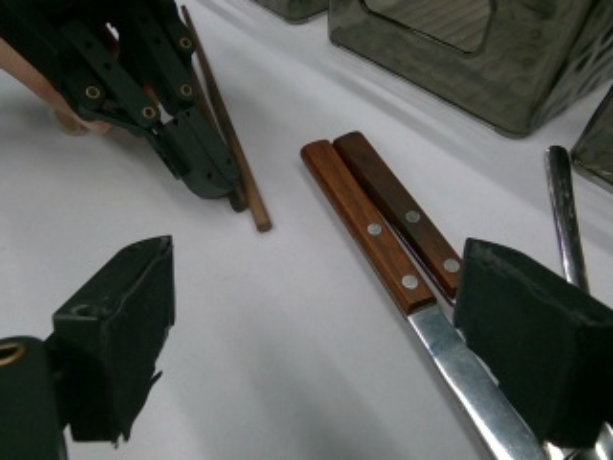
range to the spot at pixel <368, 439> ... 0.132 m
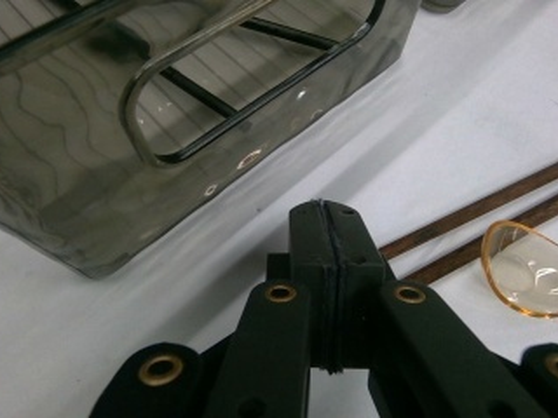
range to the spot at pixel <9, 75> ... 0.057 m
